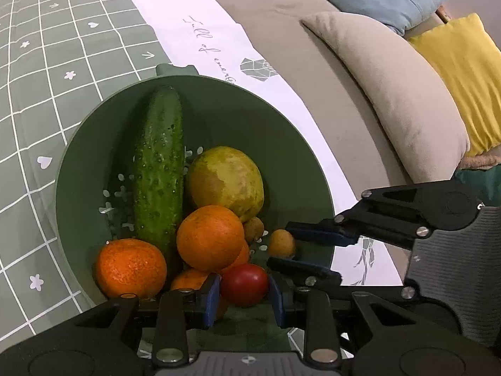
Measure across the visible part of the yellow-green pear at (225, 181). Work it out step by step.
Real size ≈ 6.3 cm
Edges: (188, 169), (264, 194)
Size in pixels = √((264 − 188)² + (194 − 169)²) = 80 px
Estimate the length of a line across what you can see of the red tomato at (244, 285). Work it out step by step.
Real size ≈ 2.5 cm
Edges: (244, 264), (244, 307)
Size in pixels = 307 − 264 = 43 px
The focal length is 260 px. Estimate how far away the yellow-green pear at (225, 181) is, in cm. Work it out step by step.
Depth = focal length × real size / size in pixels = 260 × 6.3 / 80 = 20.5 cm
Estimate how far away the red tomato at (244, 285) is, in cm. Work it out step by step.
Depth = focal length × real size / size in pixels = 260 × 2.5 / 43 = 15.1 cm
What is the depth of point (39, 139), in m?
0.179
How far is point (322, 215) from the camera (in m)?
0.206
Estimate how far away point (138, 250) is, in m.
0.141
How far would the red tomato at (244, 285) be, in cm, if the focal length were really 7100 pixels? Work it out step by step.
Depth = focal length × real size / size in pixels = 7100 × 2.5 / 43 = 412.8 cm
